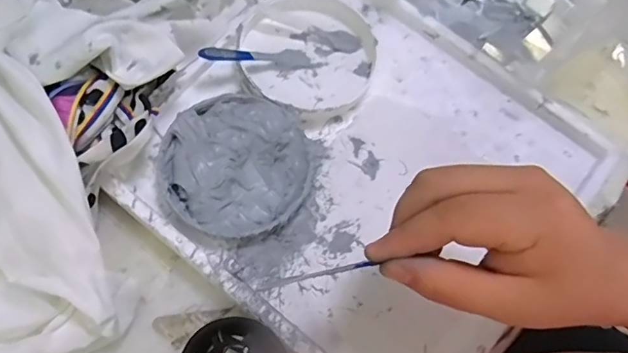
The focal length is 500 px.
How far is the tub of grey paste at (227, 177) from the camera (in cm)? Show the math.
Edge pixels: (156, 168), (317, 168)
Actual size across the line of sight ≈ 10.6 cm
Size in pixels = 317 − 156 = 161 px
Depth = focal length × actual size / size in pixels = 500 × 10.6 / 161 = 32.9 cm
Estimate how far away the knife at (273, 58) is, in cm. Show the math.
Edge pixels: (203, 59), (321, 63)
Actual size across the line of sight ≈ 8.3 cm
Size in pixels = √((321 − 203)² + (63 − 59)²) = 118 px
Depth = focal length × actual size / size in pixels = 500 × 8.3 / 118 = 35.2 cm
